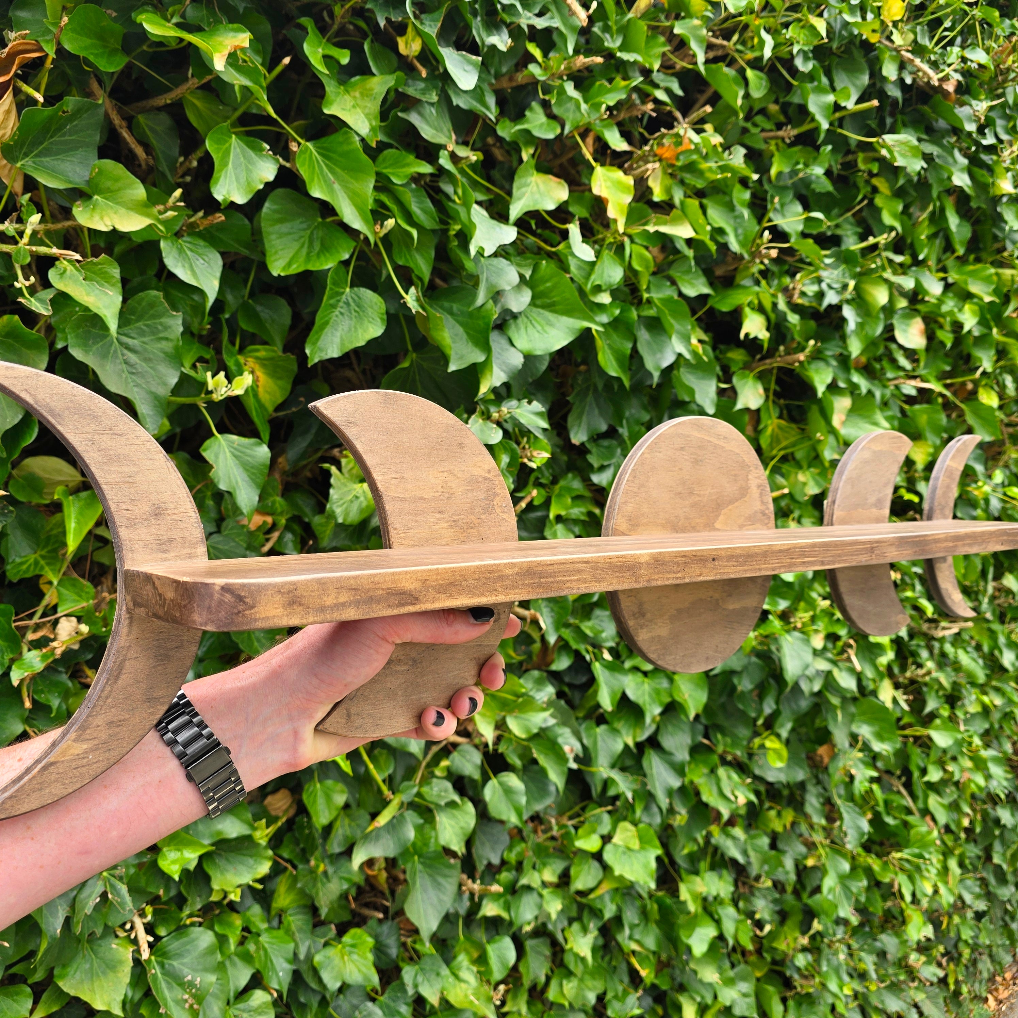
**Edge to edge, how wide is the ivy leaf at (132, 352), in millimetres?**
75 mm

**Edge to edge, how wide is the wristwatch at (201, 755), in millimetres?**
23 mm

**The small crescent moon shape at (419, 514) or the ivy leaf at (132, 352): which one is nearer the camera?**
the small crescent moon shape

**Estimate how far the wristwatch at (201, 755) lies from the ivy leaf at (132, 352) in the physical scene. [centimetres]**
22.9 cm

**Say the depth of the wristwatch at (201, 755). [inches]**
19.9 in

